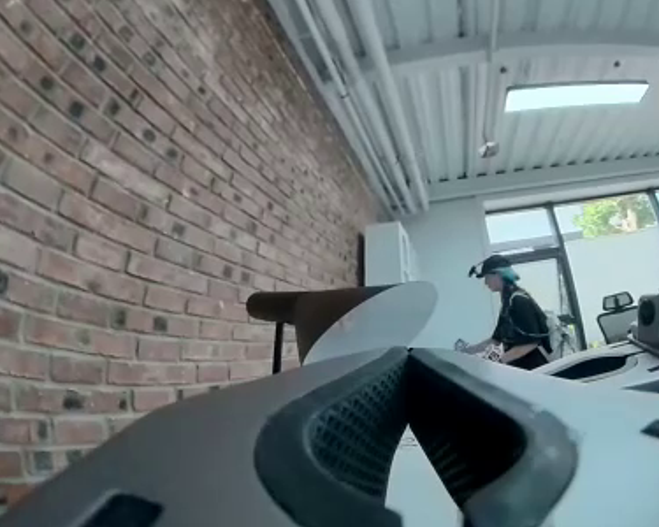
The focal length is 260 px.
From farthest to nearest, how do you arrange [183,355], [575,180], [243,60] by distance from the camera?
1. [575,180]
2. [243,60]
3. [183,355]

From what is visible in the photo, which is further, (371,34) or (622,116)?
(622,116)

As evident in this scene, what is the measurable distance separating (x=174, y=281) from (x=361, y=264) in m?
1.433

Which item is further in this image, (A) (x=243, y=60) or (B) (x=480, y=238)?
(B) (x=480, y=238)

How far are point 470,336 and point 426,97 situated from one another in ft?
7.829

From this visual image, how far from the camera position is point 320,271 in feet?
4.613

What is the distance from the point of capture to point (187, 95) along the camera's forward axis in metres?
0.675

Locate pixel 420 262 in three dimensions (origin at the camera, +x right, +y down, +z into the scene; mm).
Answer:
(1035, 7, 2935)

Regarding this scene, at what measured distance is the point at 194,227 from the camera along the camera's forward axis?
29.03 inches

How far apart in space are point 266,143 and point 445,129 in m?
1.916

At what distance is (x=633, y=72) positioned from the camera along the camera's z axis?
896 millimetres

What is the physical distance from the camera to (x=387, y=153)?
196.5cm

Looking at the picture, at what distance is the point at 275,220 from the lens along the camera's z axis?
3.543 feet

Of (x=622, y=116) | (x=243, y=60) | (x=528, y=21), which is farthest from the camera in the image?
(x=622, y=116)

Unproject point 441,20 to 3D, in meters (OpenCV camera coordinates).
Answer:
(0.627, -1.553, 1.158)

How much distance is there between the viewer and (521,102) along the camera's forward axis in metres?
1.242

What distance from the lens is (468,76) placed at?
153.8 centimetres

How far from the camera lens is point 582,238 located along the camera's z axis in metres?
2.319

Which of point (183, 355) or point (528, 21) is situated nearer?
point (183, 355)

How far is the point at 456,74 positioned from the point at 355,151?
1.033 m

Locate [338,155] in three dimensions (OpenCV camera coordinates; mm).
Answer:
(38, -730, 1729)

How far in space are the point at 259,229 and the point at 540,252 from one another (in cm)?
317.8

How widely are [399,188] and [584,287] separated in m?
2.512
